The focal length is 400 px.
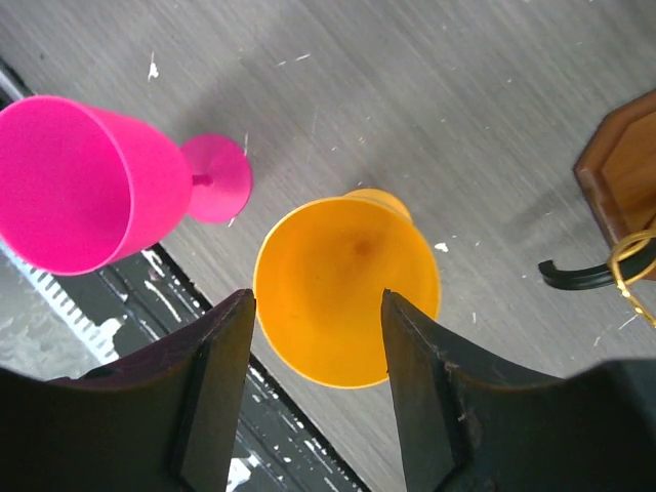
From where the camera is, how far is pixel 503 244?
1.029 ft

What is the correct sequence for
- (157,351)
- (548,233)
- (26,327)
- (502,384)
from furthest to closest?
(26,327) → (548,233) → (157,351) → (502,384)

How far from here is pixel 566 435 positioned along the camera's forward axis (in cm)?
4.2

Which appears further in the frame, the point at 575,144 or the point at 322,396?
the point at 322,396

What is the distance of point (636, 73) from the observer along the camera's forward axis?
0.28 meters

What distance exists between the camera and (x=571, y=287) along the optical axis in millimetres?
237

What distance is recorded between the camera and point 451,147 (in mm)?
306

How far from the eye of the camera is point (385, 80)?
30.5cm

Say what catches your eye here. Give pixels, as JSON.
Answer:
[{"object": "orange glass", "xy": [346, 276]}, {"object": "pink glass", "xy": [82, 186]}]

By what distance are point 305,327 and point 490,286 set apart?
0.609 feet

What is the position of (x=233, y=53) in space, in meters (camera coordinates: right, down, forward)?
(-0.072, -0.158, 0.321)

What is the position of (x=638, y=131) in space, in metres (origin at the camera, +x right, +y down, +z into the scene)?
(0.213, -0.080, 0.268)

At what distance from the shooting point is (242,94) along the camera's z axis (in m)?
0.33

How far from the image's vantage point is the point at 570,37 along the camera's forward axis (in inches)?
10.95

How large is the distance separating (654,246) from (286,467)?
1.138ft

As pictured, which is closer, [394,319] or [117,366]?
[117,366]

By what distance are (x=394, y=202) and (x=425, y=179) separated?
0.03 metres

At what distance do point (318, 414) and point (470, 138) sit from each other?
0.891 feet
